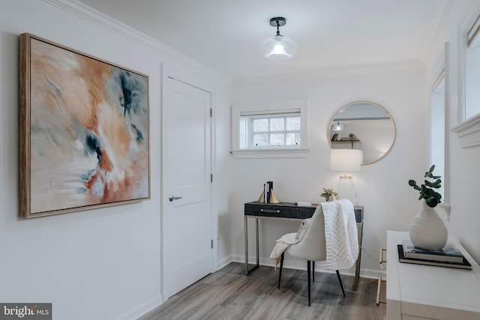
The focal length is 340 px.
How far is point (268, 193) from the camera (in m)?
4.086
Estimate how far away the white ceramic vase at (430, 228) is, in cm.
171.9
